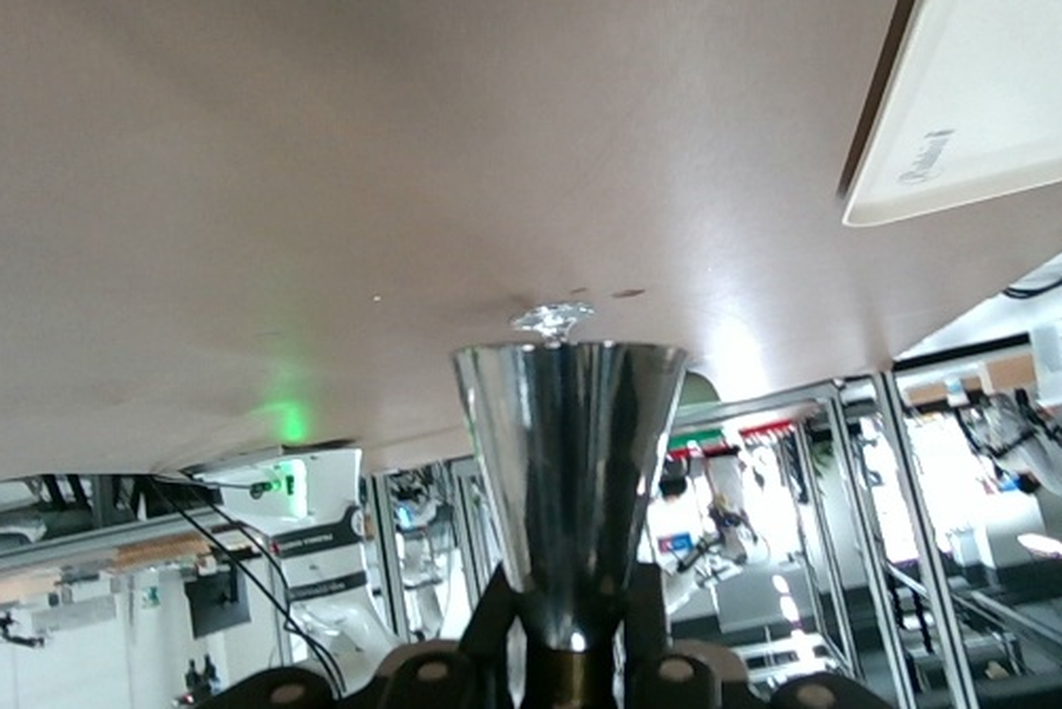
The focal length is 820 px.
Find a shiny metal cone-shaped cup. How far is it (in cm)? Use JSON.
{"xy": [570, 417], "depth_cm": 12.6}
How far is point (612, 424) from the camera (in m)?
0.128
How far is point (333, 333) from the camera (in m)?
0.584
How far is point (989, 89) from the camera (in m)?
0.379
